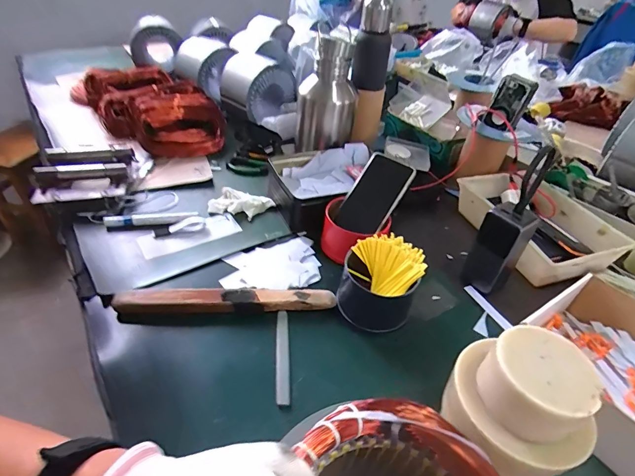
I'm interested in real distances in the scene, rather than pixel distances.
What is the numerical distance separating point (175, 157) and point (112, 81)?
32.1cm

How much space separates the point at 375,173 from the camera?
0.606 meters

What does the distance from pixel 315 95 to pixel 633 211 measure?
0.634 metres

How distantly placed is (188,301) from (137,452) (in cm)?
25.0

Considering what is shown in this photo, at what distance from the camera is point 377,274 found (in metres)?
0.497

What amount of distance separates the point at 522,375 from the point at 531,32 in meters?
1.688

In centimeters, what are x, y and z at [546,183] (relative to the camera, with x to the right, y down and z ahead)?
(43.0, -10.2, 70.0)

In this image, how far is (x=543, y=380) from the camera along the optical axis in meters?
0.283

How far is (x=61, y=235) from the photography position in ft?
1.888

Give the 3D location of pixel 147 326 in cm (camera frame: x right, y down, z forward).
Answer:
(-21.7, 11.3, 47.6)

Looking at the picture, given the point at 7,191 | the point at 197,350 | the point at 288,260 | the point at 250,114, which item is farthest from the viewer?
the point at 7,191

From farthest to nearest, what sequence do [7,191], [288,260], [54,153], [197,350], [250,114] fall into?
[7,191] > [250,114] > [54,153] > [288,260] > [197,350]

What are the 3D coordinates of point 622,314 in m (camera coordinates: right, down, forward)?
(0.395, 0.099, 0.483)

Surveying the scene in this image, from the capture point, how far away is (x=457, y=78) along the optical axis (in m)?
0.954

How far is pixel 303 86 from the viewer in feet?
2.450

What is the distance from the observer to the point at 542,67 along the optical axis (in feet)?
4.101

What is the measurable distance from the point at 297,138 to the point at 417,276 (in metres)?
0.462

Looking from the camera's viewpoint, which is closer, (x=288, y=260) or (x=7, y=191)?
(x=288, y=260)

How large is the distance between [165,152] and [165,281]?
0.372m

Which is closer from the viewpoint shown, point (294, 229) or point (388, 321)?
point (388, 321)

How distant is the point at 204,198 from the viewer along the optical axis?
664 mm

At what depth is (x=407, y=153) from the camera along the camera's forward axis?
0.816 metres

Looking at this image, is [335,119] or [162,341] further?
[335,119]
